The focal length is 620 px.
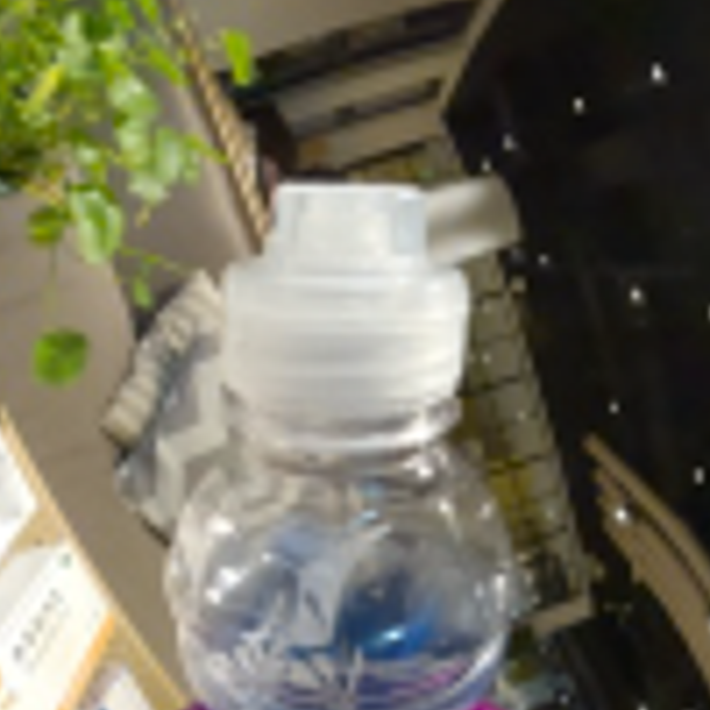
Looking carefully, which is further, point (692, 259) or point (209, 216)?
point (692, 259)

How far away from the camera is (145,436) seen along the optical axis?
3.717ft

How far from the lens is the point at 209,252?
4.427ft

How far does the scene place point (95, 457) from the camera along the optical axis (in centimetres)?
100.1

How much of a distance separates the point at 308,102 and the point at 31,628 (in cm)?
458.7

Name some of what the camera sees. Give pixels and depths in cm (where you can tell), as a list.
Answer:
- plant [46, 3]: 30.6 cm
- capped water bottle [330, 585]

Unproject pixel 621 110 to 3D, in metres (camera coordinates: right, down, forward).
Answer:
(1.510, -1.463, 3.140)

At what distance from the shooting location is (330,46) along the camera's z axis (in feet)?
11.38

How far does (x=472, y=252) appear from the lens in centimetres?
504.5

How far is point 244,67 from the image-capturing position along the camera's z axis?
0.44 m

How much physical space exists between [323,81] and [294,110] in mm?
450

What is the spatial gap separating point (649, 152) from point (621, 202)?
1.878 feet

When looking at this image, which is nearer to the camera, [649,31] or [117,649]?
[117,649]

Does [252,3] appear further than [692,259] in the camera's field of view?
No

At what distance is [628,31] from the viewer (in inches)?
103.75

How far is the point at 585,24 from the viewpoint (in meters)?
2.92

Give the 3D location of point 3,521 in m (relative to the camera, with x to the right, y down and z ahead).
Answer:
(-0.265, 0.117, 0.401)

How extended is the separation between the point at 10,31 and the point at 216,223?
3.468 ft
